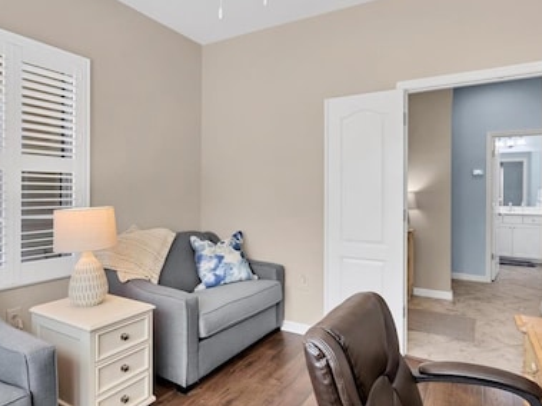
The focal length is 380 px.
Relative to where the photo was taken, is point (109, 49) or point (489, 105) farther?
point (489, 105)

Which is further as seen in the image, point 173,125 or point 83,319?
point 173,125

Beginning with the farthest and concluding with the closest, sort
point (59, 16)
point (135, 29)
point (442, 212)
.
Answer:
point (442, 212) > point (135, 29) > point (59, 16)

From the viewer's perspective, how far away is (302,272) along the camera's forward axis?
343 cm

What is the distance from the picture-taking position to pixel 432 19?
2840 mm

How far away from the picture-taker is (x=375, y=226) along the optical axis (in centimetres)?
300

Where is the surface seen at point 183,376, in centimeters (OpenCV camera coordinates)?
(-55, 110, 240)

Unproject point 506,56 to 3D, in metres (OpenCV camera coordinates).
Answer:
(1.64, -1.02, 2.60)

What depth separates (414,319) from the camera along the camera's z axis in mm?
3880

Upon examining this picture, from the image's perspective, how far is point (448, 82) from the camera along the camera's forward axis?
9.08 feet

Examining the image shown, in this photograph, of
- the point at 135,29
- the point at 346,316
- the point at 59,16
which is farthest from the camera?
the point at 135,29

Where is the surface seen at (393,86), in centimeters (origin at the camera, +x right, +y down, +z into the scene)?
(98, -93, 299)

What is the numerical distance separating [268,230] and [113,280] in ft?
4.74

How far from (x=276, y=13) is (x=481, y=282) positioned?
4668 mm

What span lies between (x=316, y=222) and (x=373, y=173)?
2.22ft

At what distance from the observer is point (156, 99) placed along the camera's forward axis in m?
3.40

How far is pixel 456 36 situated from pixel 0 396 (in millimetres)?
3388

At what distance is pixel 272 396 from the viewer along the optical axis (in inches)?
94.5

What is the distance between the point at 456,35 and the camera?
2755 mm

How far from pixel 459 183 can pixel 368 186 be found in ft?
10.9

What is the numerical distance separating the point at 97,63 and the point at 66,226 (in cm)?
144

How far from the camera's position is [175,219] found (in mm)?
3610

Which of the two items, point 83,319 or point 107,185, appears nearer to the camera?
point 83,319
